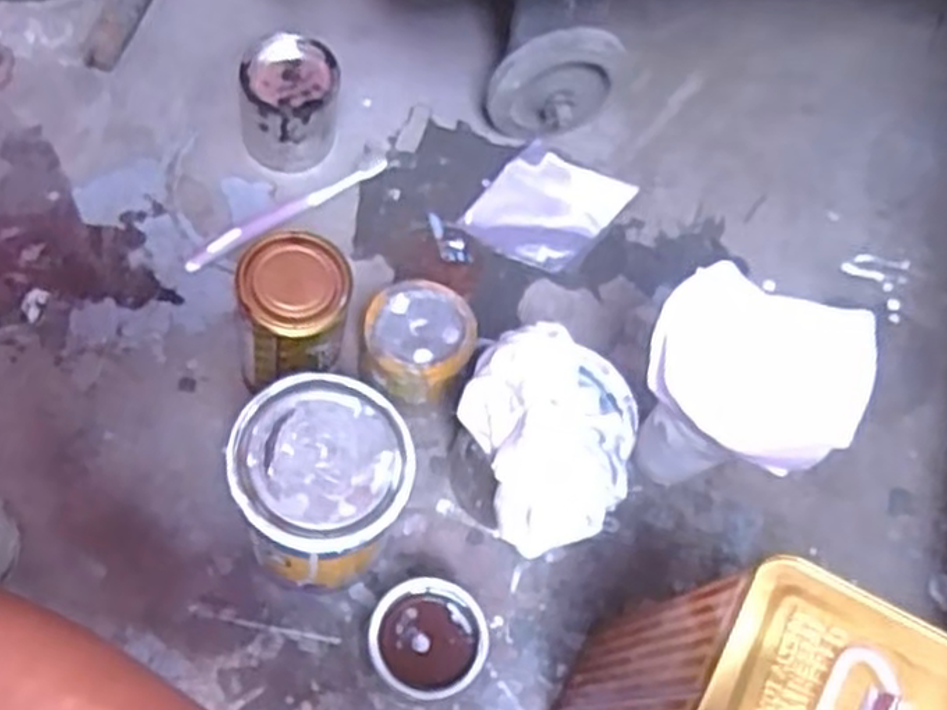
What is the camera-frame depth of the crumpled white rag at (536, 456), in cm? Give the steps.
Edge pixels: (543, 323), (543, 557)
Real size across the view ≈ 13.9 cm
Size in the image = 557 − 323 = 234 px
Focal length ≈ 970 px
Depth = focal length × real size / size in the image = 970 × 13.9 / 234 = 57.6 cm
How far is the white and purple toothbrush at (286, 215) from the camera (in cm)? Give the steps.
Edge pixels: (184, 265), (387, 159)
Real size across the view ≈ 17.9 cm
Size in the image = √((387 − 184)² + (265 − 159)²) = 229 px
Depth = focal length × real size / size in the image = 970 × 17.9 / 229 = 75.8 cm
